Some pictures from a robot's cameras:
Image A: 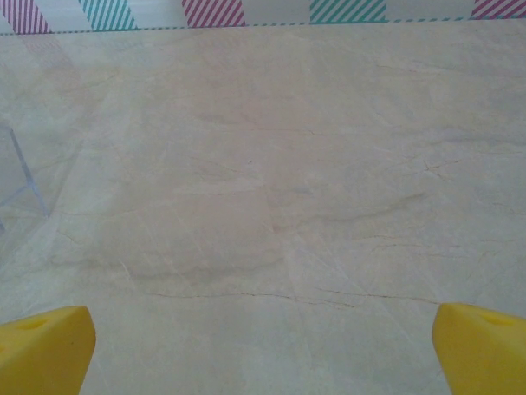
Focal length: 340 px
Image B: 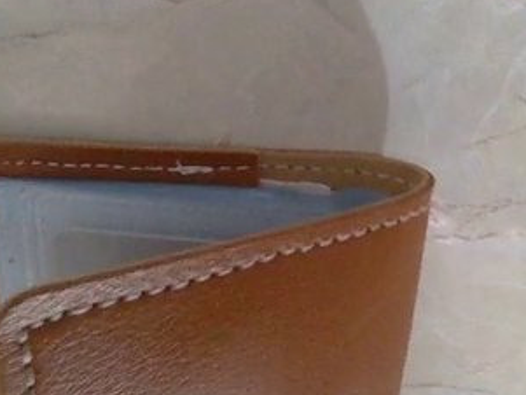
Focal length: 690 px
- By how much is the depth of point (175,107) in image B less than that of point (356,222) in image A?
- 0.086 m
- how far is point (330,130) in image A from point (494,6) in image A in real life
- Around 0.239 m
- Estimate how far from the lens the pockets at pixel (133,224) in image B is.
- Around 0.117 m
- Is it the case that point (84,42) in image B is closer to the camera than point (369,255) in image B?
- No
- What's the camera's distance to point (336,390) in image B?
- Around 0.099 m
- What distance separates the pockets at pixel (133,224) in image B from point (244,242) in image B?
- Around 0.037 m
